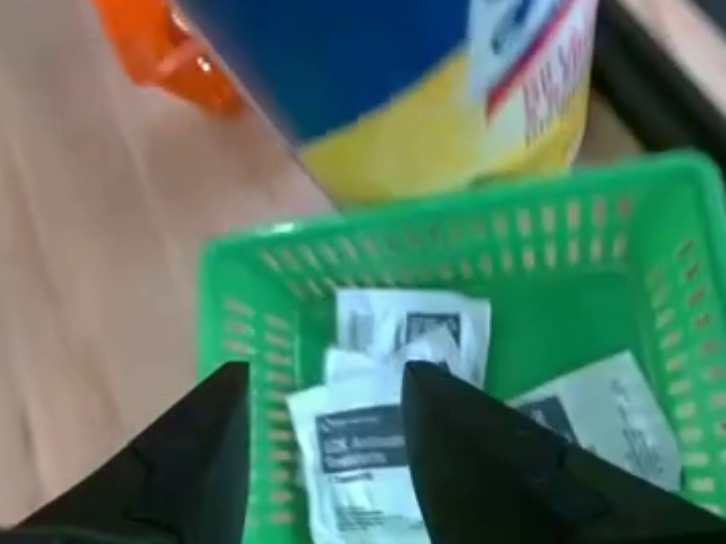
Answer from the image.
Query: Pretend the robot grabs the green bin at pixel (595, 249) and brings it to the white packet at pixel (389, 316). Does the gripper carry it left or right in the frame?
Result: Left.
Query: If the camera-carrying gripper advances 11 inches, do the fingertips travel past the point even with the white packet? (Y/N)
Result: Y.
